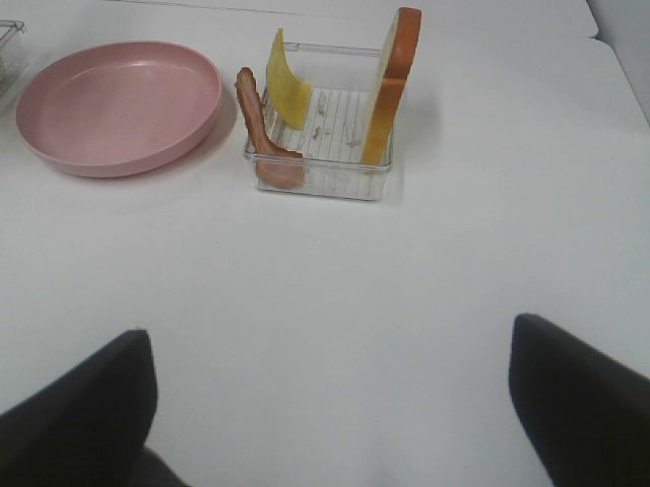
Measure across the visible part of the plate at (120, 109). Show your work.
Real size: about 19.8 cm
Edges: (16, 122), (220, 97)
Size in pixels = sqrt((220 - 16)^2 + (122 - 97)^2) = 206 px
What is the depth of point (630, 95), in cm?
58.6
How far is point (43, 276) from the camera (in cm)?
42.0
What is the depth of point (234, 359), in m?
0.376
